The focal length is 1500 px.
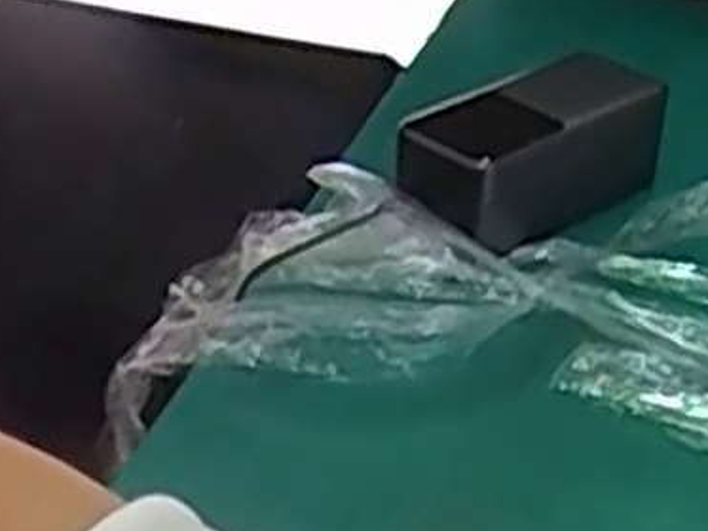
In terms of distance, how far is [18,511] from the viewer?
29.0 cm

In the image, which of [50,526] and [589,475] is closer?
[50,526]

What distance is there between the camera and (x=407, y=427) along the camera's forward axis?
554 millimetres

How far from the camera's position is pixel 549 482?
54.5cm

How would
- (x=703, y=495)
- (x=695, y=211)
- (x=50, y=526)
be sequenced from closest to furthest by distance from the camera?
1. (x=50, y=526)
2. (x=703, y=495)
3. (x=695, y=211)

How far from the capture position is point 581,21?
0.92 m

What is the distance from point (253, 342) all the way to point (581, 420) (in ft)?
0.41

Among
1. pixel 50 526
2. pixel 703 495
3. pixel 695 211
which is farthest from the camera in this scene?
pixel 695 211

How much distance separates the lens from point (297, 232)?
0.63 meters

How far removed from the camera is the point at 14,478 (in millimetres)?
298

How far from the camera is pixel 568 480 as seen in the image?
0.54m

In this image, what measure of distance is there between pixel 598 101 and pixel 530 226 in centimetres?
6.2

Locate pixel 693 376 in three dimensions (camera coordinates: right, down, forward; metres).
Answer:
(0.129, 0.042, 0.562)

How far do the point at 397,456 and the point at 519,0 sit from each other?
1.584ft

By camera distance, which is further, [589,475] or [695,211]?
[695,211]

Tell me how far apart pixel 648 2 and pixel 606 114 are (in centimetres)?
26.7

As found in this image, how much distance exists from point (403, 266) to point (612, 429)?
4.57 inches

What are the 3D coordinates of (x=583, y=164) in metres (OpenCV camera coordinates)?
(0.101, -0.045, 0.656)

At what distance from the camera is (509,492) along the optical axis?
544mm

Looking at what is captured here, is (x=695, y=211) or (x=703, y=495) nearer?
(x=703, y=495)

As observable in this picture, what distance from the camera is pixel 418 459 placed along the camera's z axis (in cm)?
55.2

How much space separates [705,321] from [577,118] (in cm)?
11.0

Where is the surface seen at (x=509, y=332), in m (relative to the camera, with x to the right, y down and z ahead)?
(0.061, 0.026, 0.580)
